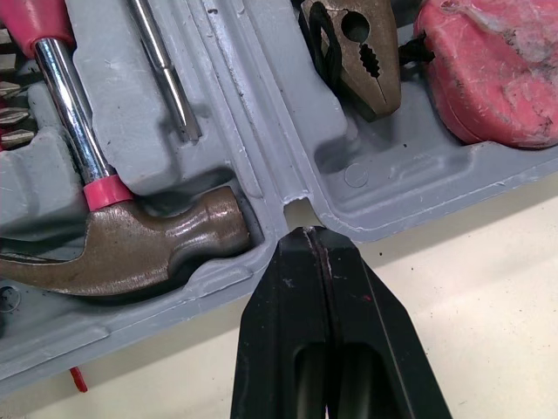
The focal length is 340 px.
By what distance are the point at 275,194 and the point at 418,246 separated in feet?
0.17

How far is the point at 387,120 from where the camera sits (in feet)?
0.36

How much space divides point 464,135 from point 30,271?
13.8cm

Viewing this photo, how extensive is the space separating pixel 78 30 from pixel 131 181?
0.05 metres

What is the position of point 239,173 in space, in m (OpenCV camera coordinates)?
(-0.013, -0.011, 0.101)

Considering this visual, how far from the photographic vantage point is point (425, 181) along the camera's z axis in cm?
10.5

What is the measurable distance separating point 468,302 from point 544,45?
8.3 cm

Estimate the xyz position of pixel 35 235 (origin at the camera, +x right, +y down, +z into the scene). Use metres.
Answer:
(-0.078, 0.008, 0.105)

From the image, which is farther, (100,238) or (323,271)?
(100,238)

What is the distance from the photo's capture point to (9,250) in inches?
4.12

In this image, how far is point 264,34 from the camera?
0.335ft

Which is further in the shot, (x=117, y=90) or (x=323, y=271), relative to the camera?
(x=117, y=90)

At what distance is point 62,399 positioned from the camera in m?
0.11

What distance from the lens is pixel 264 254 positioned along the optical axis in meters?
0.10

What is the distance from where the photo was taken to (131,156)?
9.9 centimetres

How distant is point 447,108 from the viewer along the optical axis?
10.6 centimetres

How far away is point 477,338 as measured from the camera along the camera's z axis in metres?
0.11

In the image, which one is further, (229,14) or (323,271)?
(229,14)

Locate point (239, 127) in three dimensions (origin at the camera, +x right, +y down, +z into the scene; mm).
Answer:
(-13, -24, 100)

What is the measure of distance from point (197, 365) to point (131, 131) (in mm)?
76

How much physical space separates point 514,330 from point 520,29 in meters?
0.10
